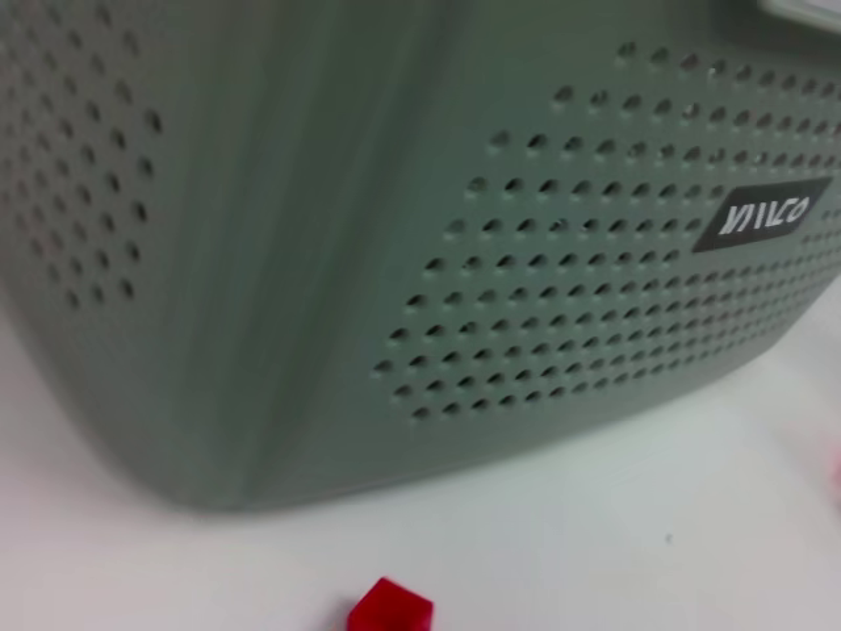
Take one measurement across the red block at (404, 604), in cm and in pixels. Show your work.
Real size ≈ 1.9 cm
Endpoints: (356, 604), (432, 604)
Apparent size = 432 - 356 = 76 px
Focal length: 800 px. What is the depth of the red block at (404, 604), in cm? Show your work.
Distance = focal length * real size / apparent size = 800 * 1.9 / 76 = 20.0 cm
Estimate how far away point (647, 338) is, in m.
0.25
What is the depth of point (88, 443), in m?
0.21
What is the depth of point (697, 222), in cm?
21.2
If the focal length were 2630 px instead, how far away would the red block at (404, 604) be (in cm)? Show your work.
Distance = focal length * real size / apparent size = 2630 * 1.9 / 76 = 65.8 cm
